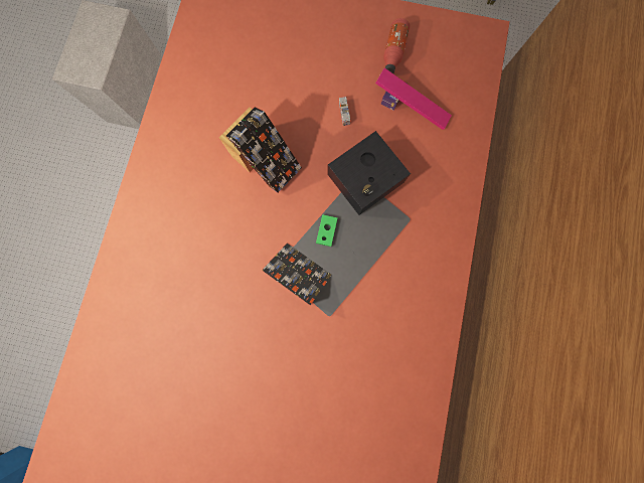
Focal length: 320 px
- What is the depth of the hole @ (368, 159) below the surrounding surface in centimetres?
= 1.5
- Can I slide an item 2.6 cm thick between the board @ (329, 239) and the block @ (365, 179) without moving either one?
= Yes.
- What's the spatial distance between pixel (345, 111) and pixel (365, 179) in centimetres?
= 23.6
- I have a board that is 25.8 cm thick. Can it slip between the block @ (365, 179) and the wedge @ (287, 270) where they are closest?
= No.
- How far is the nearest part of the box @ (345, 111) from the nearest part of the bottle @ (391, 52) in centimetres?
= 14.1
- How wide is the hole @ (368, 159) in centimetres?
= 4.1
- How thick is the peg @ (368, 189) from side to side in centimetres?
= 2.4
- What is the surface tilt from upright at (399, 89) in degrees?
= 76
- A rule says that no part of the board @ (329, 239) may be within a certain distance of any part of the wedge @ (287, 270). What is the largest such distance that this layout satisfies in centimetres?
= 4.6
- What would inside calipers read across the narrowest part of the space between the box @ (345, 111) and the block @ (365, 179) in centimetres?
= 8.5
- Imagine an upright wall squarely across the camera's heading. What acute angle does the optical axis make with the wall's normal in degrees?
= 82
